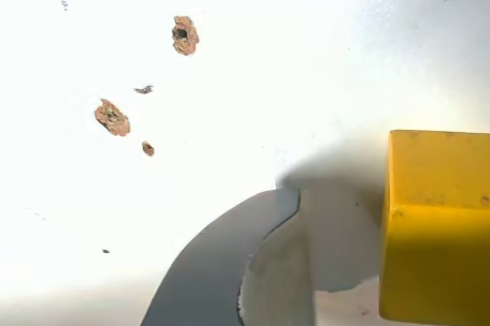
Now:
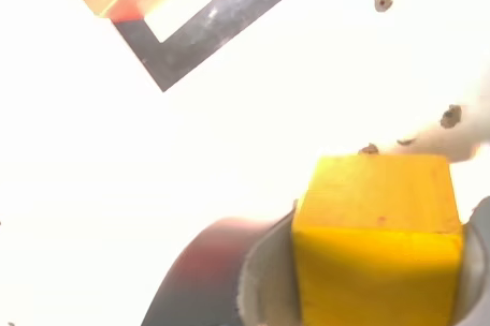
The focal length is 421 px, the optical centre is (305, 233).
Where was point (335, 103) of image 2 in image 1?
[29, 50]
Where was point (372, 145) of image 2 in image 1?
[107, 102]
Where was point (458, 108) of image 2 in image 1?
[187, 21]
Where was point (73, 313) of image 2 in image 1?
out of view
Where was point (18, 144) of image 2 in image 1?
out of view
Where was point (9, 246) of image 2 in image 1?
out of view
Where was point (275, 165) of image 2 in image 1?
[13, 153]
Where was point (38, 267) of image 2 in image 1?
out of view
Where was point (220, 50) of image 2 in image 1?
out of view
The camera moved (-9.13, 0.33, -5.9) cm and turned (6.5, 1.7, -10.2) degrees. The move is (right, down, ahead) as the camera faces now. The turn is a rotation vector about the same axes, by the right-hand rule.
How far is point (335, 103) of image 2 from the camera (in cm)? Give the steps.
In image 1: (29, 50)
Lens distortion: small
With the camera's turn undone = (29, 50) rotated by (-6.5, -1.7, 10.2) degrees = (56, 57)
Shift in x = 56 - 335 = -279 px
Pixels from centre = 56 - 305 = -249 px
Depth = (focal length * move right - pixels from centre * move ahead) / shift = (421 * (-9.13) - (-249) * (-5.9)) / (-279) = (-3843.73 - 1469.1) / (-279) = -5312.83 / (-279) = 19.0 cm
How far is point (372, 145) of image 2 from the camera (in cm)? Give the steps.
In image 1: (107, 102)
Lens distortion: small
With the camera's turn undone = (107, 102) rotated by (-6.5, -1.7, 10.2) degrees = (120, 118)
Shift in x = 120 - 372 = -252 px
Pixels from centre = 120 - 305 = -185 px
Depth = (focal length * move right - pixels from centre * move ahead) / shift = (421 * (-9.13) - (-185) * (-5.9)) / (-252) = (-3843.73 - 1091.5) / (-252) = -4935.23 / (-252) = 19.6 cm
